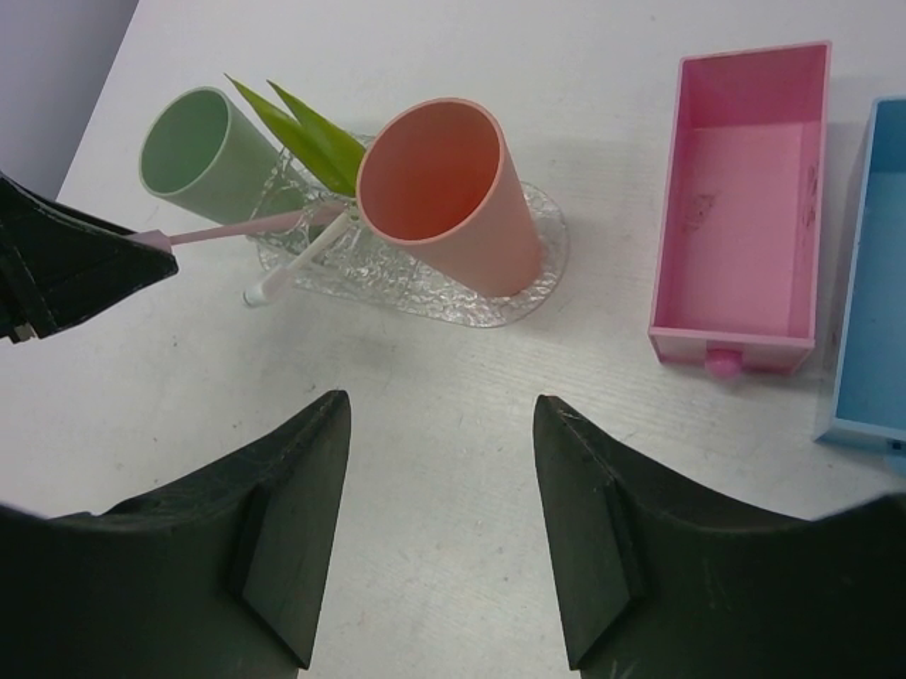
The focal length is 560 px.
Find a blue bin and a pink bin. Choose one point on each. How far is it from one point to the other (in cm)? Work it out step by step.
Blue bin: pixel (869, 283), depth ≈ 31.1 cm
Pink bin: pixel (745, 211), depth ≈ 34.9 cm
Offset across the image ≈ 7.1 cm
Depth offset = 34.9 - 31.1 = 3.8 cm
Distance = √(offset across the image² + depth offset²) = √(7.1² + 3.8²) = 8.1 cm
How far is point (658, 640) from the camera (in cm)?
6.6
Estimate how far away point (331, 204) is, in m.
0.379
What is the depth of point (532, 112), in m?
0.434
